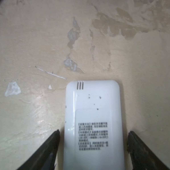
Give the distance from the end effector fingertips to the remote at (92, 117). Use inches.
About 0.9 inches straight-line.

